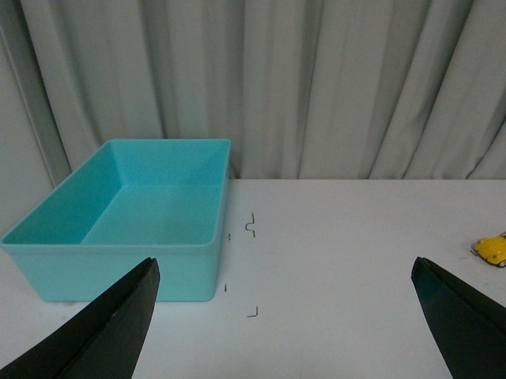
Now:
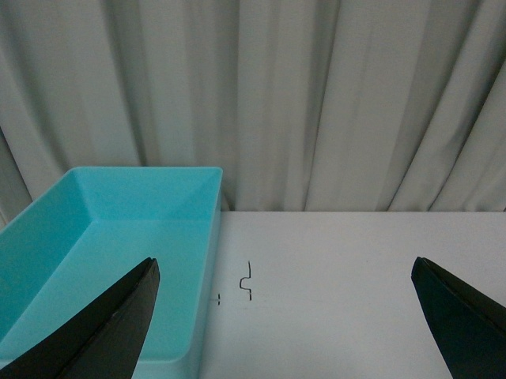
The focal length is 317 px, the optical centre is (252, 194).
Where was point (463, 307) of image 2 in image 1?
on the gripper
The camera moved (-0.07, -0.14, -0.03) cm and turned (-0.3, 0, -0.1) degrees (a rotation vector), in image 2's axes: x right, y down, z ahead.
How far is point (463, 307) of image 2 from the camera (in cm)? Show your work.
Same point in image 1: it moves with the camera, so can't triangulate
Depth ≈ 7.9 cm
